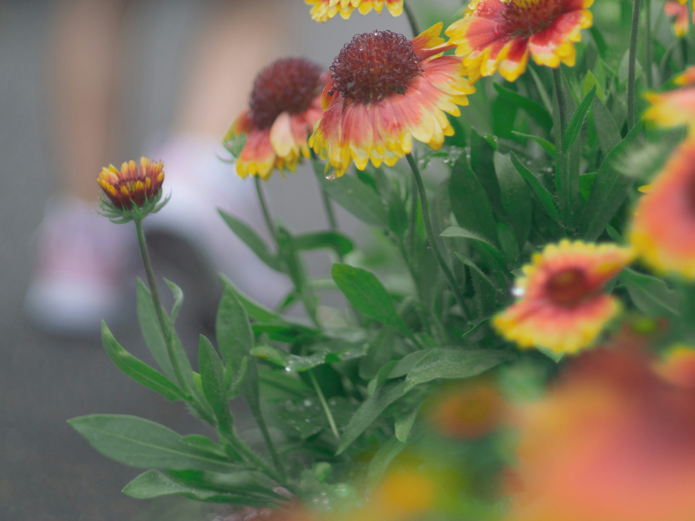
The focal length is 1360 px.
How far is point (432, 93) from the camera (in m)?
0.56
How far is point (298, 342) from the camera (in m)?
0.65
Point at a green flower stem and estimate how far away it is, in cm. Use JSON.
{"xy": [160, 311], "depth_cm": 59.8}
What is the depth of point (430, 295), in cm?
61.3
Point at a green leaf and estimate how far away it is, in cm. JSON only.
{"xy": [146, 443], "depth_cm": 62.0}
